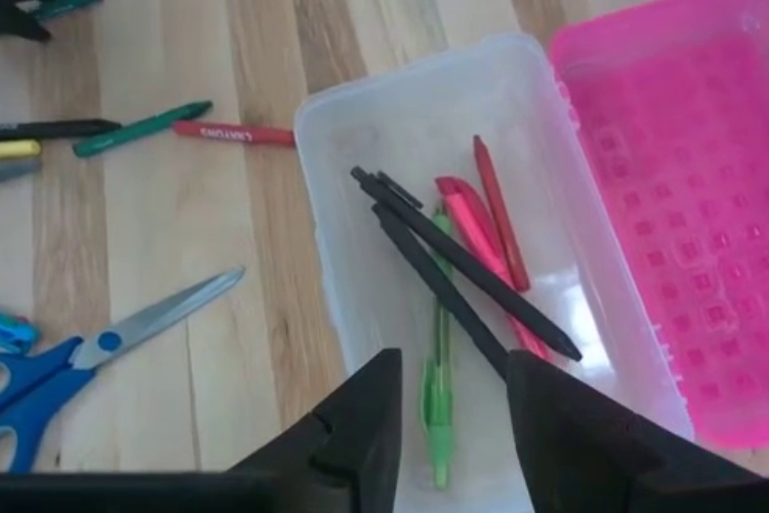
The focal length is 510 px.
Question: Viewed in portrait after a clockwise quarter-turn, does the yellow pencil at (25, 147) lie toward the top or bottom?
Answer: Top.

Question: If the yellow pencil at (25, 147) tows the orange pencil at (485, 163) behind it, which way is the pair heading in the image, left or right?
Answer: Left.

